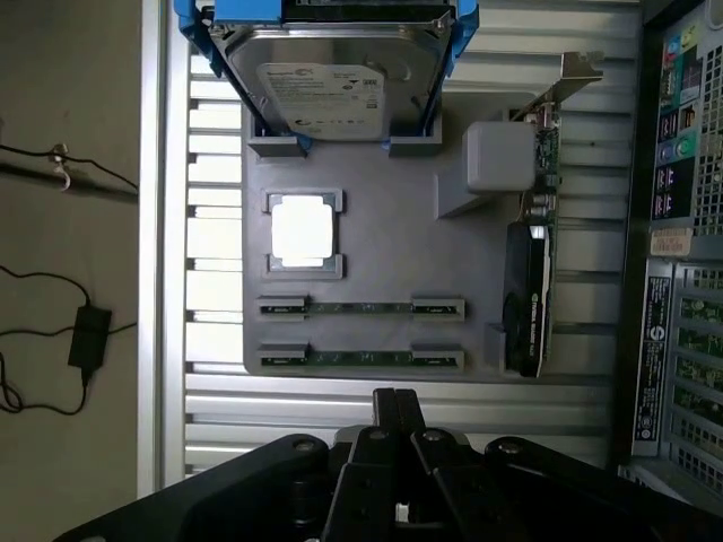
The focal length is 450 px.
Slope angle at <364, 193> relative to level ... 0 deg
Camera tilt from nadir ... 2 deg
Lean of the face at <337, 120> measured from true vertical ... 1 deg
